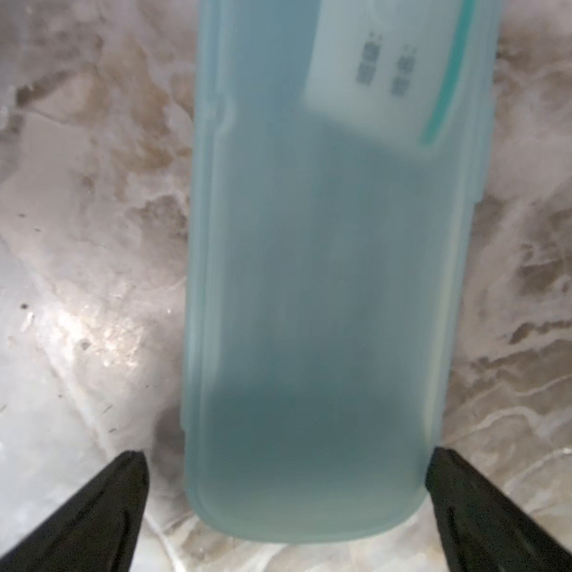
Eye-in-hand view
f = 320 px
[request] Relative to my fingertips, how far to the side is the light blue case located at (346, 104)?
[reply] right 1.5 cm
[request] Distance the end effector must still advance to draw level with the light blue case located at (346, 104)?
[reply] 4.3 cm
